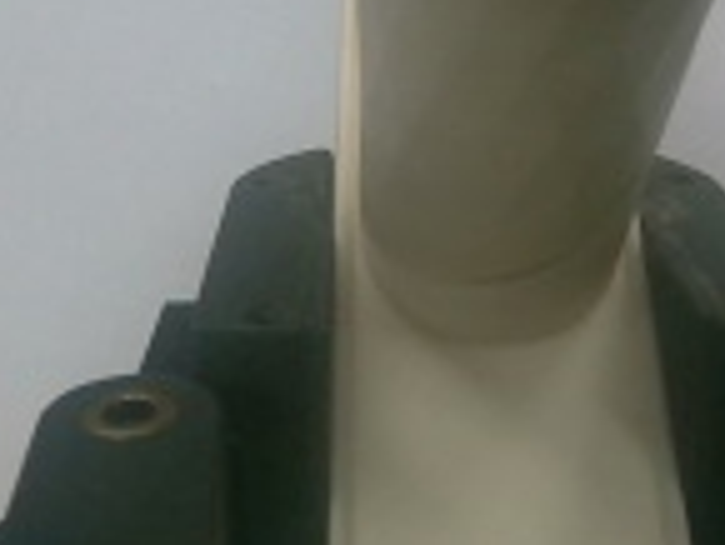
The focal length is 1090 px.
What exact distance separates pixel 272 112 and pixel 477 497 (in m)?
0.179

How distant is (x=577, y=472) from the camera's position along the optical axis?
8.2 cm

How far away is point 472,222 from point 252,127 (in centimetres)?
16.9

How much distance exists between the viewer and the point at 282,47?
10.29 inches

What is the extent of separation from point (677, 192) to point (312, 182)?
0.034 m

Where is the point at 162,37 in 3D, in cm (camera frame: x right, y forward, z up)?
(-5.0, 27.2, 5.9)

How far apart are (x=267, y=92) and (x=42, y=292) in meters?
0.069

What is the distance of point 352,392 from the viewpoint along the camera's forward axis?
0.087 metres

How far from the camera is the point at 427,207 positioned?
8.5cm

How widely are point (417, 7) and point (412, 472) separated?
0.113 feet

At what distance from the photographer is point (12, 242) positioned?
0.786 feet

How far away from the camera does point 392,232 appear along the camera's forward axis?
0.295ft

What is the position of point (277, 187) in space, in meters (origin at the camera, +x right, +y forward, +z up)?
(-0.008, 0.103, 0.008)

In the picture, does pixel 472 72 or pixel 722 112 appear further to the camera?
pixel 722 112

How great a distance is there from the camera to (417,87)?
0.254 feet

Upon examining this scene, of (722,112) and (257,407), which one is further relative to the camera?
(722,112)

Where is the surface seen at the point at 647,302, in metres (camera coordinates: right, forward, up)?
(0.024, 0.090, -0.002)

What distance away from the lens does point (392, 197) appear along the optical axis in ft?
0.287

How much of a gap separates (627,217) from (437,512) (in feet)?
0.094

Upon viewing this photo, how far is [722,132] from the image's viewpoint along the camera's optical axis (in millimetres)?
223
